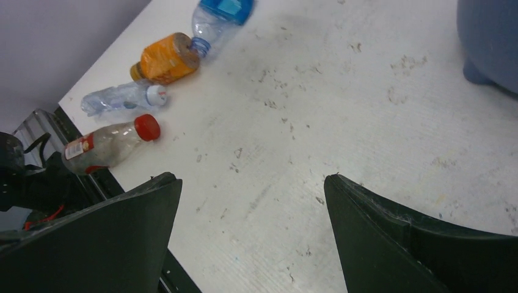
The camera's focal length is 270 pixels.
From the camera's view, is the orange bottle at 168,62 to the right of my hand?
No
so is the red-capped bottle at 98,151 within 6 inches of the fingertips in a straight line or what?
No
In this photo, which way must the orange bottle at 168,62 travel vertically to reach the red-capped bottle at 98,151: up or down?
down
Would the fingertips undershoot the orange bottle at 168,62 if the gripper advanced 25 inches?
No
